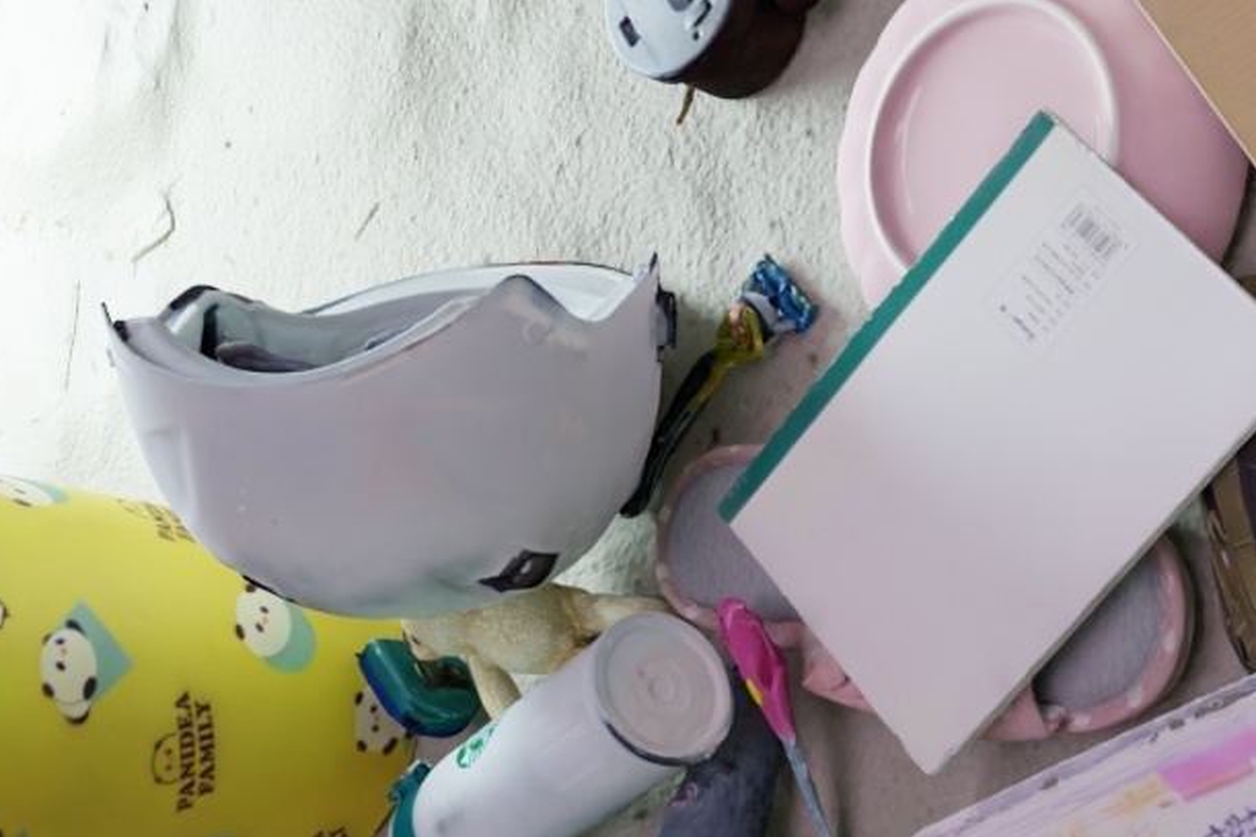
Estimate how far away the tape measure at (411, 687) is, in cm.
93.1
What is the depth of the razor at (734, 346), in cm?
86.1
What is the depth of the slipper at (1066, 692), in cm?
76.9
